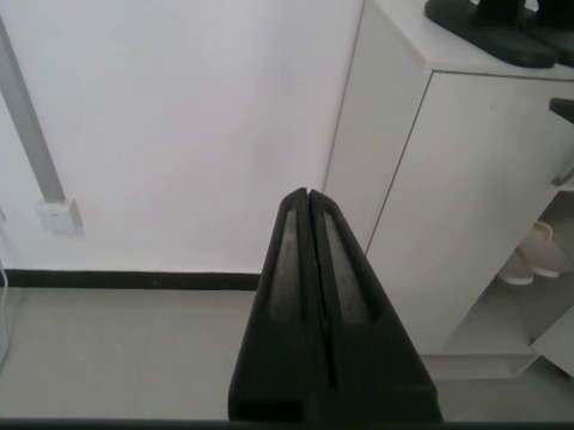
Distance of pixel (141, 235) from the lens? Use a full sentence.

Relative to the camera, pixel (141, 235) sits at a depth of 835 millimetres.

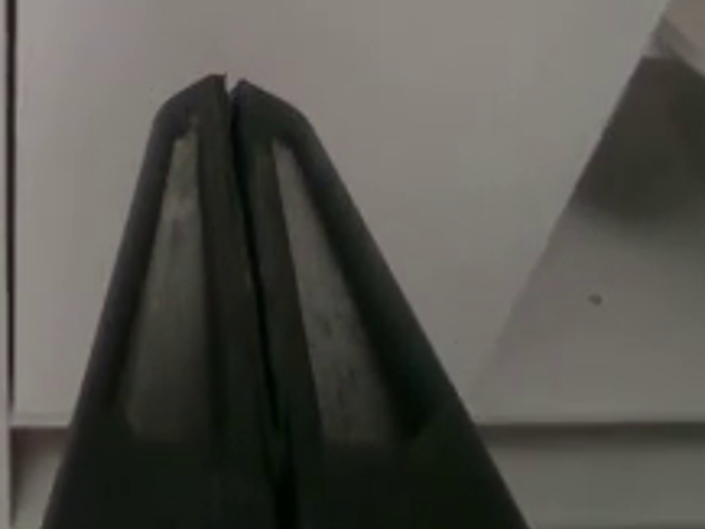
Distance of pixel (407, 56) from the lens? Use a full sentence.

Relative to the camera, pixel (407, 56) sits at a depth of 364 millimetres.

